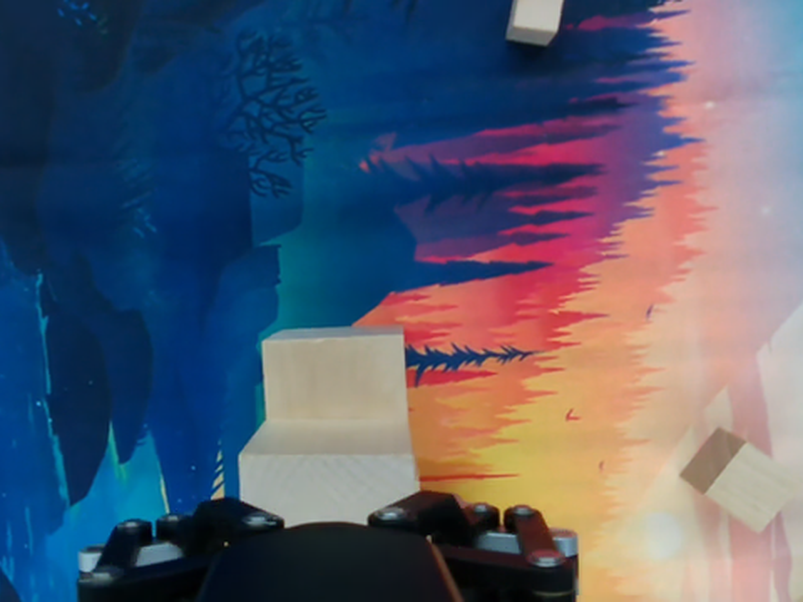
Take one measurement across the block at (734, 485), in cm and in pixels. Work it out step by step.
Physical span ≈ 2.9 cm
Edge pixels: (720, 505), (761, 452)
Apparent span = √((761 - 720)² + (505 - 452)²) = 67 px
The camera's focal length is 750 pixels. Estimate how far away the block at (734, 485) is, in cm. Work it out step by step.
Depth = focal length · physical span / apparent span = 750 · 2.9 / 67 = 32.5 cm
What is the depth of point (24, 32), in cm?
37.1
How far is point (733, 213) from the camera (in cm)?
35.2
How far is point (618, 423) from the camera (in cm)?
36.1
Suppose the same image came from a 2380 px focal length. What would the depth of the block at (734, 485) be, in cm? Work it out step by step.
Depth = focal length · physical span / apparent span = 2380 · 2.9 / 67 = 103.0 cm
